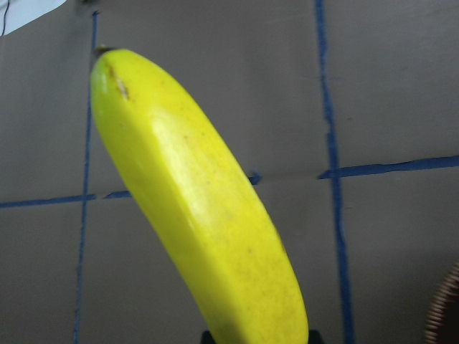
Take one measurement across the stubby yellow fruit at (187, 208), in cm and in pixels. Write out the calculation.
True size ≈ 3.6 cm
Opposite edges: (154, 227), (245, 175)
Size in pixels = √((245 − 154)² + (227 − 175)²) = 105 px
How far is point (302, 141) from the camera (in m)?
0.381
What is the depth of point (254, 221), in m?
0.112
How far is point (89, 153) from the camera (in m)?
0.553
